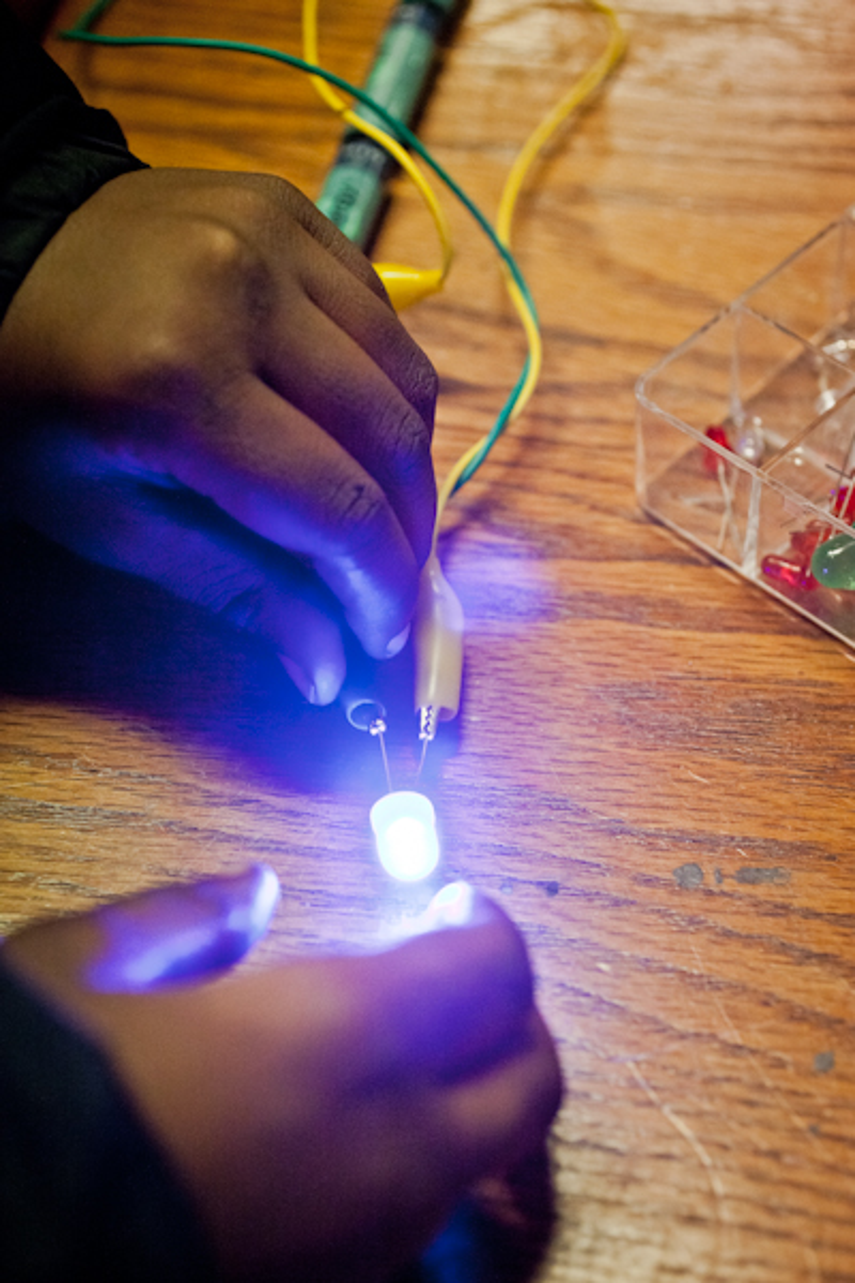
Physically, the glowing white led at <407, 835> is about 1.3 cm in length.
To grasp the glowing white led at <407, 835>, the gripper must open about 0.9 cm.
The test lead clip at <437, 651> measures 0.7 cm across.
